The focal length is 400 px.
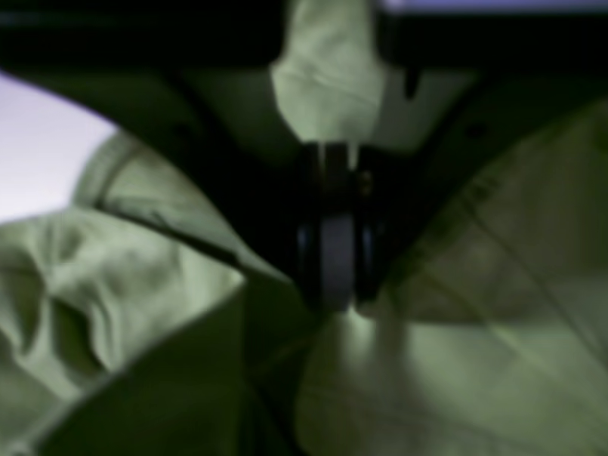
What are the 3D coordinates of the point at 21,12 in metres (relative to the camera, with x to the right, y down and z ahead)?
(-0.026, -0.020, 0.040)

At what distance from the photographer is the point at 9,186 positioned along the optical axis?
16.2 cm

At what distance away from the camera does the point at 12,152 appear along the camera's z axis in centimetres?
16.4

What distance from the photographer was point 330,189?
0.316 ft

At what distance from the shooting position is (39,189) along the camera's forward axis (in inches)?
6.27

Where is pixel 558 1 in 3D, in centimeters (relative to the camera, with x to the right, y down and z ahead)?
(2.2, -1.9, 3.4)

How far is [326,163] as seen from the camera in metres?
0.098

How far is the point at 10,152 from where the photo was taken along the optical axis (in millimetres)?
165

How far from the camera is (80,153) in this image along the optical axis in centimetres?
15.9

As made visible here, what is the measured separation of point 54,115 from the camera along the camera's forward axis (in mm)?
165

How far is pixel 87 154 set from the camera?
0.515 ft

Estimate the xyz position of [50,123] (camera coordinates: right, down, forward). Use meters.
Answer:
(-0.097, -0.040, 0.164)
